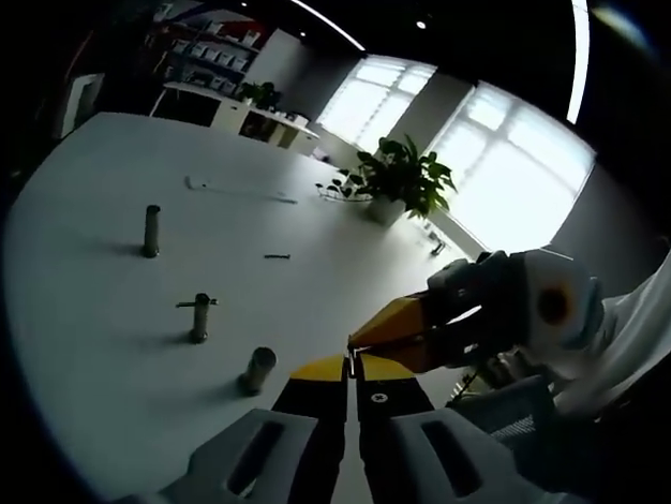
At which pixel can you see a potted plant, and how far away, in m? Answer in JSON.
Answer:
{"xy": [403, 183], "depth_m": 0.781}

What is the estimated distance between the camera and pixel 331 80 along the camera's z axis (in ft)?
12.123

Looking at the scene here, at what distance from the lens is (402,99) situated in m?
2.724

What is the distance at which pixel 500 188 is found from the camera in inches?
74.58

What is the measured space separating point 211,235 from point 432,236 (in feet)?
4.152

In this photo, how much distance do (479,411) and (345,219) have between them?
61.8cm

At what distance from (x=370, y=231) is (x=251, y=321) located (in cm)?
56.3

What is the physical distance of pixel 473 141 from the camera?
2.060m

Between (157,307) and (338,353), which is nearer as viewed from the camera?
(157,307)

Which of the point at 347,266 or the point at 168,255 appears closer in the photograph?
the point at 168,255

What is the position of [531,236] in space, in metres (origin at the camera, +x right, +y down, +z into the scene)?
(1.976, -0.174, 1.667)

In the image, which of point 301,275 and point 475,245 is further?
point 475,245

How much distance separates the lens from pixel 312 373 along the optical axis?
89mm

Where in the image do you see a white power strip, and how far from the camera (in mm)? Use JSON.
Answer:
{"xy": [238, 191], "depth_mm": 481}

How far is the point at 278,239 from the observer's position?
0.419 metres

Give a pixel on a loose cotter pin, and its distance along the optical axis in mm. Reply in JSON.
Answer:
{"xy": [277, 256], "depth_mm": 375}

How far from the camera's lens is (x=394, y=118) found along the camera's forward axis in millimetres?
2825

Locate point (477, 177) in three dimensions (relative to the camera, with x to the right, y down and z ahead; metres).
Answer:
(1.559, -0.841, 2.064)

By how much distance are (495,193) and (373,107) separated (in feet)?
7.603

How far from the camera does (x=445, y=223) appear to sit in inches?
90.76
